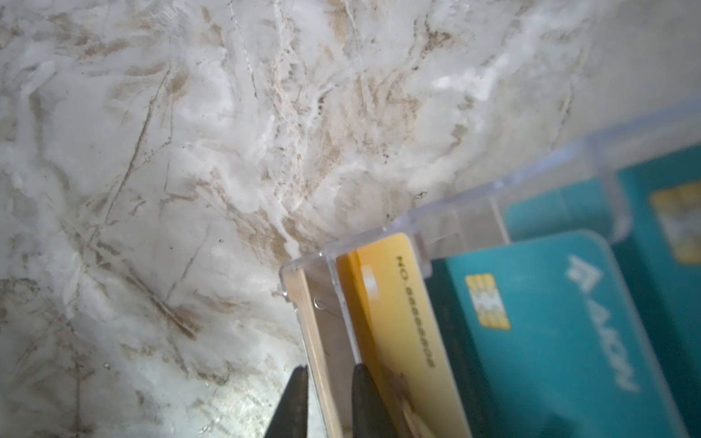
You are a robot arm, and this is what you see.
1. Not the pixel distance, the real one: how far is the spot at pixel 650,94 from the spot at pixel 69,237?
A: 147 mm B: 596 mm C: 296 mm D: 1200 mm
C
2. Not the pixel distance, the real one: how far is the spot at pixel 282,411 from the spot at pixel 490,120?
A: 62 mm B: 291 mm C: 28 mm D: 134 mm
D
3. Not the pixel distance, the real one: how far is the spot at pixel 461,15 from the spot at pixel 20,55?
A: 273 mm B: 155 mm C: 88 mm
A
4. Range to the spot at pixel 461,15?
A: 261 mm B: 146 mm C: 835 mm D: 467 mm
B
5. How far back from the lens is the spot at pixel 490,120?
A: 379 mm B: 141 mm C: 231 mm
B
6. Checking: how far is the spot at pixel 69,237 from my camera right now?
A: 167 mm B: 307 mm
A
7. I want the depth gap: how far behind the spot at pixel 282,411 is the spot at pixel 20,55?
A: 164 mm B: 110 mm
B
